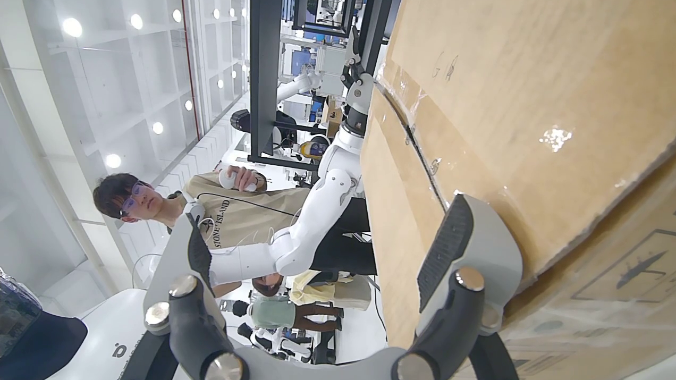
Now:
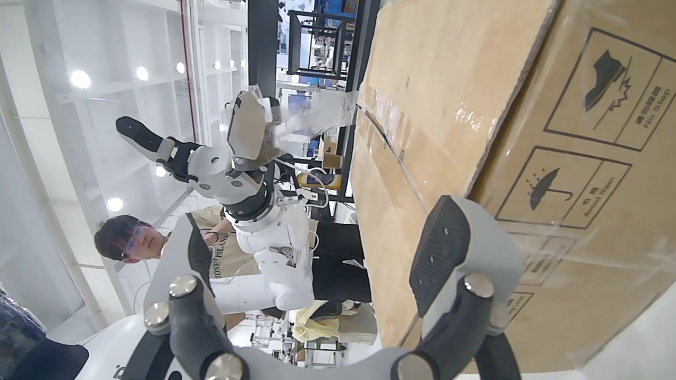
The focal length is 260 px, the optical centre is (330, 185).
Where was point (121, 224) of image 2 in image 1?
[120, 181]
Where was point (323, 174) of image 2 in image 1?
[327, 144]
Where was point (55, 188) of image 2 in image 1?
[51, 143]
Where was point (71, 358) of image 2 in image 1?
[70, 333]
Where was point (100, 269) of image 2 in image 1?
[101, 225]
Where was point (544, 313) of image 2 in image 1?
[579, 364]
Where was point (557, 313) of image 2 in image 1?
[592, 363]
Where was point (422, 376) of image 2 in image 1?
on the gripper
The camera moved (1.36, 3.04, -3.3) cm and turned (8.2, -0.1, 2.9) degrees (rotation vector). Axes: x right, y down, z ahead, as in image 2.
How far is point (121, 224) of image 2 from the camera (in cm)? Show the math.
Same point in image 1: (120, 181)
Lens distortion: small
Corrected for the turn = (120, 181) rotated by (-8.2, 0.1, -2.9) degrees = (119, 229)
Shift in y = 229 - 224 = 5 px, too small to triangulate
Depth ~ 99.0 cm
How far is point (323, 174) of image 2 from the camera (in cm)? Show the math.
Same point in image 1: (327, 144)
Lens distortion: small
Corrected for the turn = (327, 144) rotated by (-8.2, 0.1, -2.9) degrees = (326, 182)
Shift in y = 182 - 174 = 8 px, too small to triangulate
Depth ~ 96.2 cm
